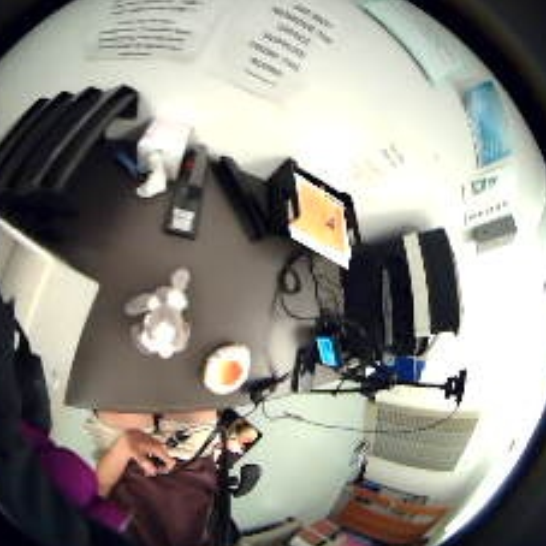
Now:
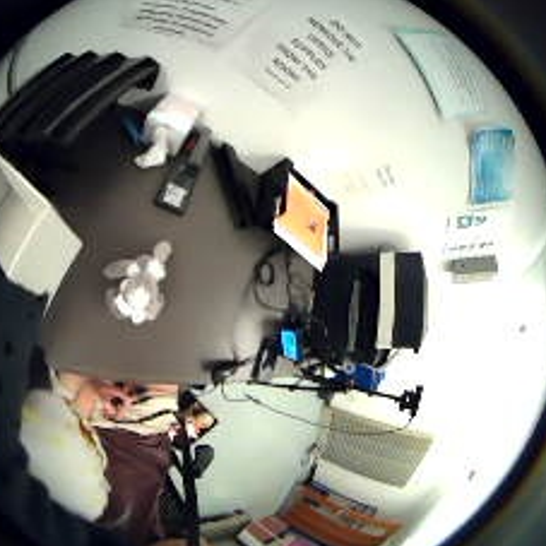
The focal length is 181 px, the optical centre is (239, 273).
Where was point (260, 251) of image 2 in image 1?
[281, 259]
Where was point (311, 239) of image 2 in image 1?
[331, 236]
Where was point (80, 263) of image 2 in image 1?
[100, 305]
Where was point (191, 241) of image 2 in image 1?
[208, 263]
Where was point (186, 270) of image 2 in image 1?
[207, 294]
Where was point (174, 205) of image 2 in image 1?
[184, 230]
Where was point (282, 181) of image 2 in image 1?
[289, 183]
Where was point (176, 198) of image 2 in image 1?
[185, 222]
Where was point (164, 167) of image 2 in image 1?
[167, 193]
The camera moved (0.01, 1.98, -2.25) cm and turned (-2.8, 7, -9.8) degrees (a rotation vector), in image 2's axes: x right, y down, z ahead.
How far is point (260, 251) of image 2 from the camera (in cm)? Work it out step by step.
In image 1: (281, 259)
Lens distortion: small
With the camera's turn undone = (281, 259) rotated by (2.8, -7, 9.8) degrees = (261, 256)
Parallax in y = 256 - 251 = 5 px, too small to triangulate
Estimated depth ≈ 61.4 cm
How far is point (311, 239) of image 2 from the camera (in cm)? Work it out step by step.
In image 1: (331, 236)
Lens distortion: too large to triangulate
Estimated depth ≈ 60.5 cm
